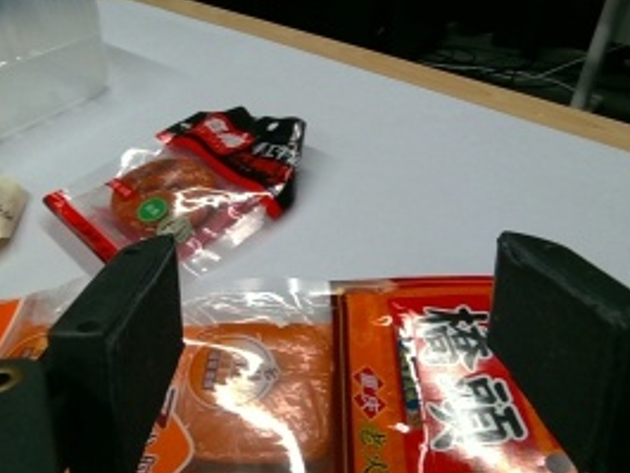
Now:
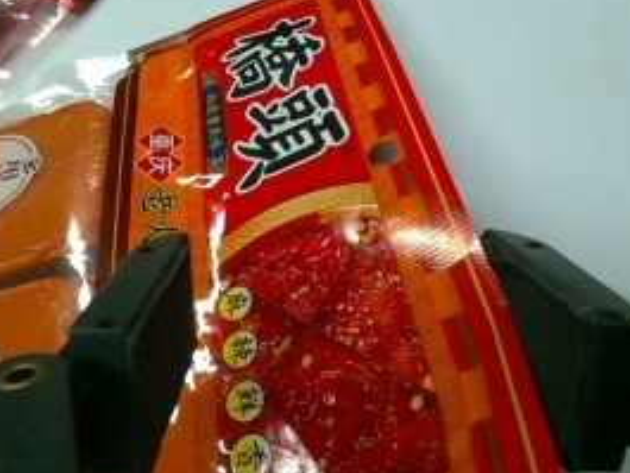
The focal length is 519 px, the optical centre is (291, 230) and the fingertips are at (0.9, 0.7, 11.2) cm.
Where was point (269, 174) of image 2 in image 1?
[460, 443]
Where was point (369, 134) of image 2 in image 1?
[545, 442]
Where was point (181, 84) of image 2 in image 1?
[377, 329]
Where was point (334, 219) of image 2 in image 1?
out of view
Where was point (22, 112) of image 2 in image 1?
[246, 311]
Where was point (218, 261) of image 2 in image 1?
out of view
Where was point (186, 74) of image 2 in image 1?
[382, 322]
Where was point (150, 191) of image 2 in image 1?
[365, 425]
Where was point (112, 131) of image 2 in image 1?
[334, 362]
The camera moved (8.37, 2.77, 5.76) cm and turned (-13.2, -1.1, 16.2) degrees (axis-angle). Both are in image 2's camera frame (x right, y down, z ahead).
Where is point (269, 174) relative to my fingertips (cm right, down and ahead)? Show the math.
Match in image 1: (460, 443)
Lens distortion: small
With the camera's turn undone = (460, 443) rotated by (13.2, 1.1, -16.2) degrees = (496, 263)
Disparity in x = 496 − 269 = 227 px
Pixels from centre = 496 − 291 = 205 px
Depth = (focal length × move right − pixels from centre × move ahead) ÷ disparity = (519 × 8.37 − 205 × 5.76) ÷ 227 = (4344.03 − 1180.8) ÷ 227 = 3163.23 ÷ 227 = 13.9 cm
Right of the camera = (x − centre x) × depth ÷ focal length = (269 − 291) × 13.9 ÷ 519 = -0.6 cm
Down from the camera = (y − centre y) × depth ÷ focal length = (174 − 230) × 13.9 ÷ 519 = -1.5 cm
Offset = (right, down, depth) − fingertips = (-0.6, -1.5, 13.9) − (0.9, 0.7, 11.2) = (-1.5, -2.2, 2.7) cm
Would closing now pinch that exact spot? no
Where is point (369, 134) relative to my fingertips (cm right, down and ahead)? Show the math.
Match in image 1: (545, 442)
Lens distortion: small
With the camera's turn undone = (545, 442) rotated by (13.2, 1.1, -16.2) degrees = (576, 240)
Disparity in x = 576 − 369 = 207 px
Pixels from centre = 576 − 291 = 285 px
Depth = (focal length × move right − pixels from centre × move ahead) ÷ disparity = (519 × 8.37 − 285 × 5.76) ÷ 207 = (4344.03 − 1641.6) ÷ 207 = 2702.43 ÷ 207 = 13.1 cm
Right of the camera = (x − centre x) × depth ÷ focal length = (369 − 291) × 13.1 ÷ 519 = 2.0 cm
Down from the camera = (y − centre y) × depth ÷ focal length = (134 − 230) × 13.1 ÷ 519 = -2.4 cm
Offset = (right, down, depth) − fingertips = (2.0, -2.4, 13.1) − (0.9, 0.7, 11.2) = (1.1, -3.1, 1.9) cm
Would closing now pinch that exact spot? no
